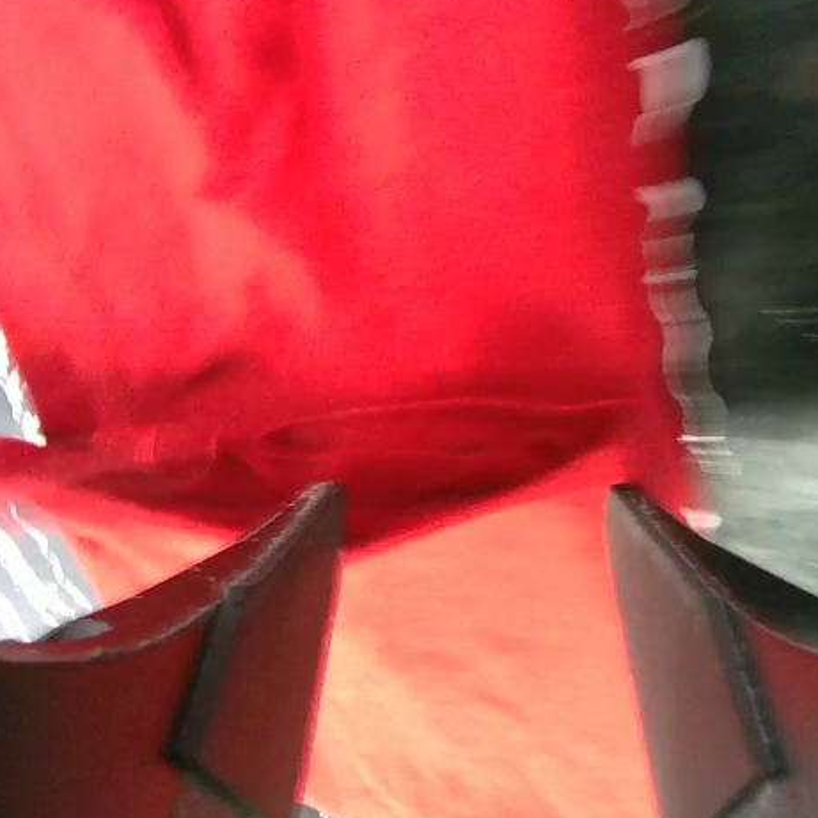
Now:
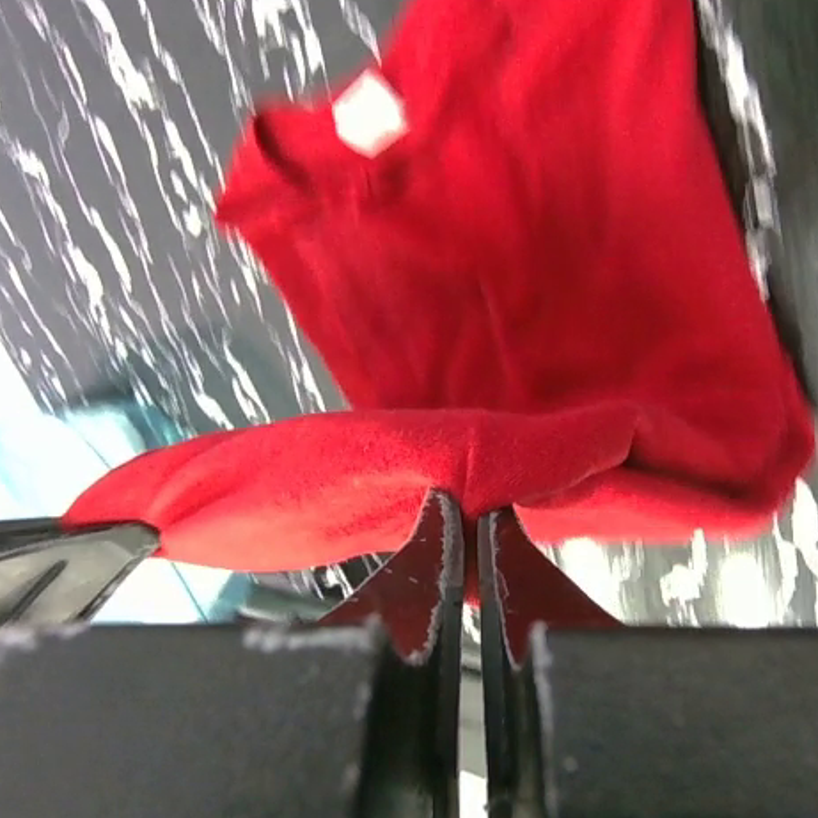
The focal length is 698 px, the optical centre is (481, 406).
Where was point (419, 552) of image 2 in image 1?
on the gripper
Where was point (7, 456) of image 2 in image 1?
out of view
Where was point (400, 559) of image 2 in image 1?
on the gripper
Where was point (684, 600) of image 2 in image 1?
out of view
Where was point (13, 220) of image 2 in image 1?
out of view
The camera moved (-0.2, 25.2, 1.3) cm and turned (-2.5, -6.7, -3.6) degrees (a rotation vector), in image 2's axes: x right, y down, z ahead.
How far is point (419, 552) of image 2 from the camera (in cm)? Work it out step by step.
Match in image 1: it moves with the camera, so can't triangulate
Estimated depth ≈ 10.4 cm
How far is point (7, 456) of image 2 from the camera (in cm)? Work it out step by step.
Match in image 1: out of view, so can't triangulate
Estimated depth ≈ 68.8 cm
